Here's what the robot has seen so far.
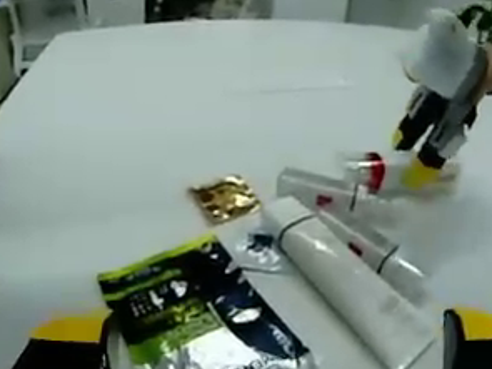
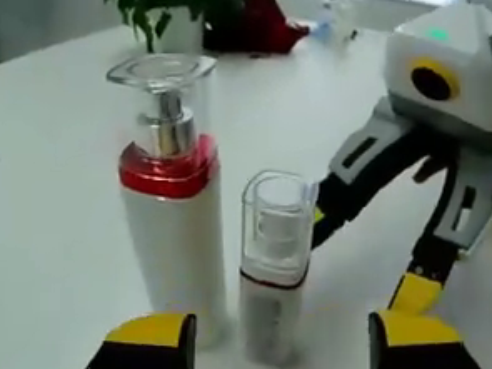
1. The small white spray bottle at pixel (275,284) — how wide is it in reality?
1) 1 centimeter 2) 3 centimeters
2
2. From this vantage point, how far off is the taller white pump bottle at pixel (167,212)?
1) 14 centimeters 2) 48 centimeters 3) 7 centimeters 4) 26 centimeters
1
